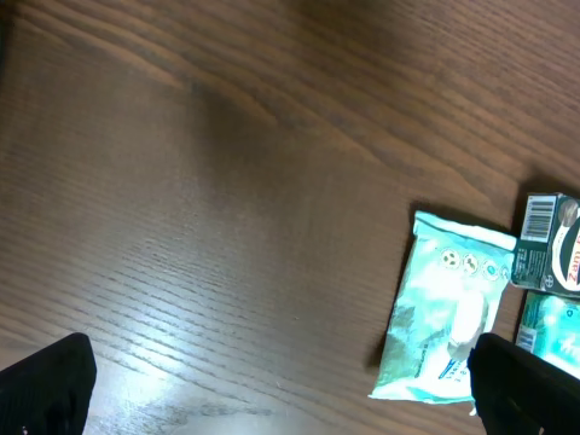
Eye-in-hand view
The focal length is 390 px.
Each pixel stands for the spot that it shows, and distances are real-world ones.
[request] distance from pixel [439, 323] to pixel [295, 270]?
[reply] 10 centimeters
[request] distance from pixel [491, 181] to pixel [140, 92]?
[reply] 24 centimeters
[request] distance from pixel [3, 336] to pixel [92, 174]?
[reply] 11 centimeters
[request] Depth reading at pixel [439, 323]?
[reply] 25 centimeters
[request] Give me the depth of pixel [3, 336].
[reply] 24 centimeters
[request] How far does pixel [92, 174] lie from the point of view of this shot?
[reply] 24 centimeters
